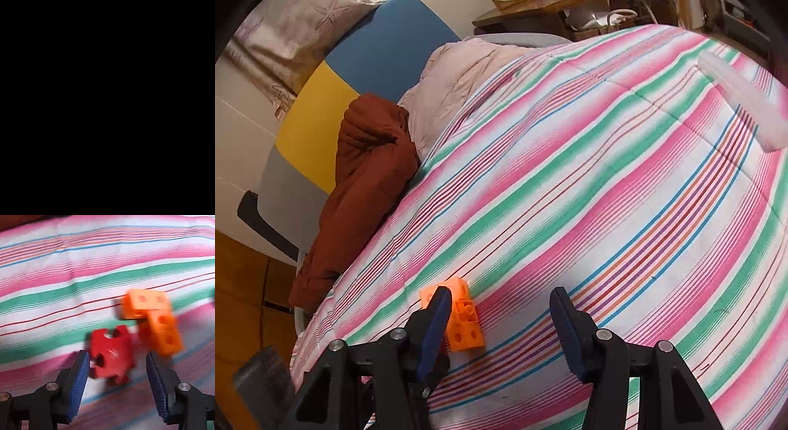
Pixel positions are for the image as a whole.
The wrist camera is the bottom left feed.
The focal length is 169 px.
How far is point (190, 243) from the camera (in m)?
0.232
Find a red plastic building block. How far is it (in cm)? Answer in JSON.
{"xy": [112, 356], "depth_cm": 12.3}
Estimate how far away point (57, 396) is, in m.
0.071
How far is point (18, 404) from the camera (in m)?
0.063
